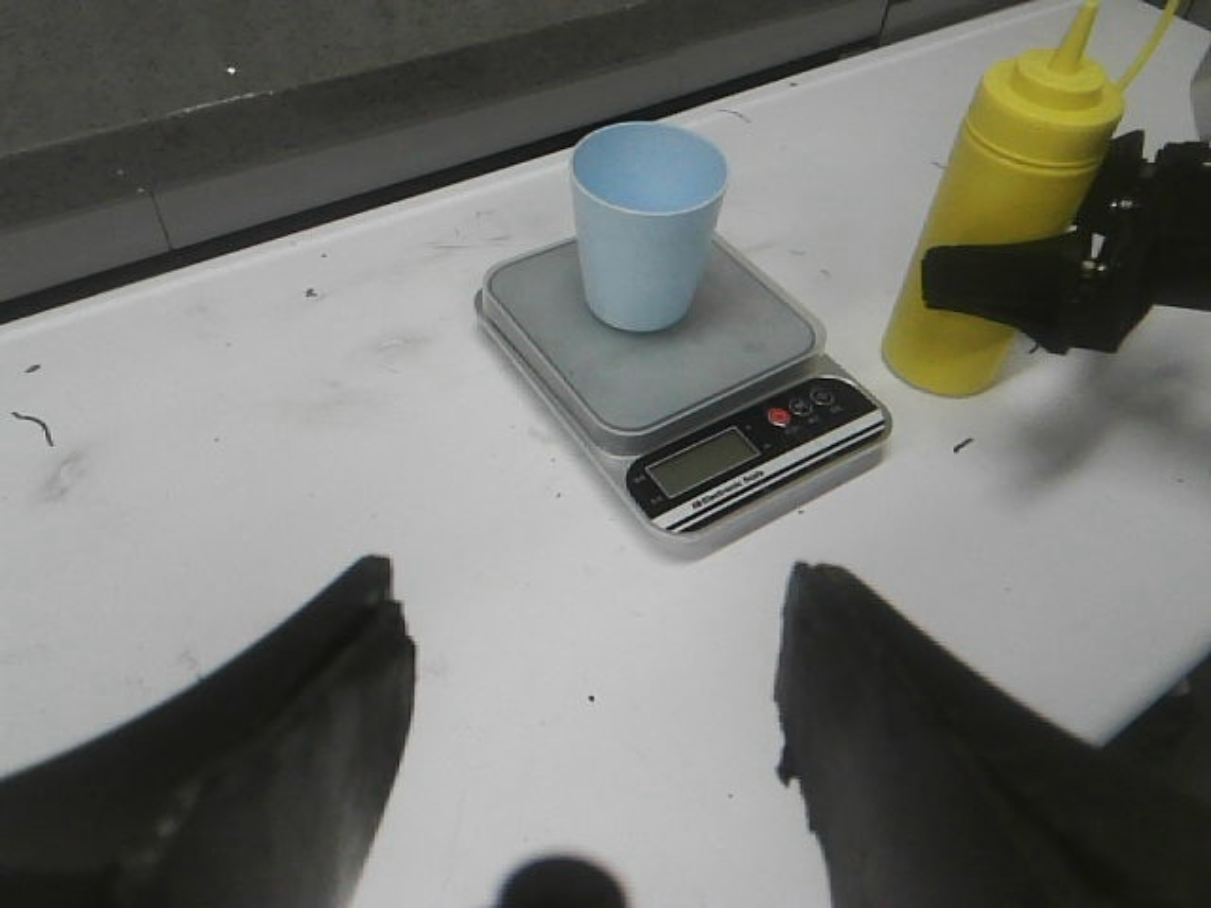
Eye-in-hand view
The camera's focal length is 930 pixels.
To make the cup bump the bottle at 1045,112 by a sideways shove, should the shove go leftward or rightward, as the camera sees it?
Answer:
rightward
If a pointer landed on the cup when it was meant for the bottle at 1045,112, which direction would correct it, right or left?
Answer:
right
